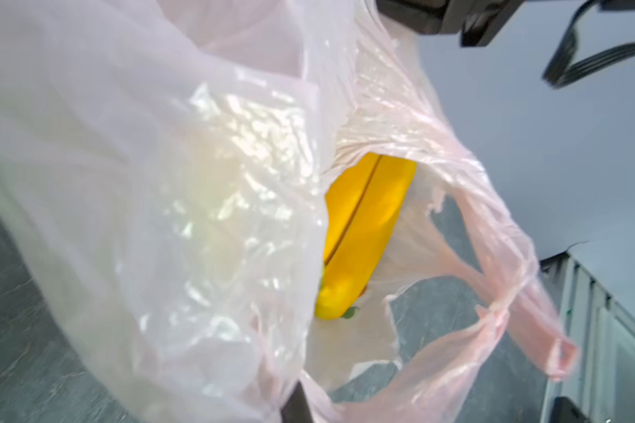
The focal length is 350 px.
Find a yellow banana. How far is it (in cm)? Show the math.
Pixel: (361, 245)
Edges: (345, 229), (384, 249)
Span in pixels = sqrt((384 - 345)^2 + (249 - 229)^2) = 44 px
Actual span: about 2.7 cm
Distance = focal length * actual span / span in pixels = 350 * 2.7 / 44 = 21.5 cm
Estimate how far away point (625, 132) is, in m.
0.395
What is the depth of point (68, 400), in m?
0.214
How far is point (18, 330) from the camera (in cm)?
21.9
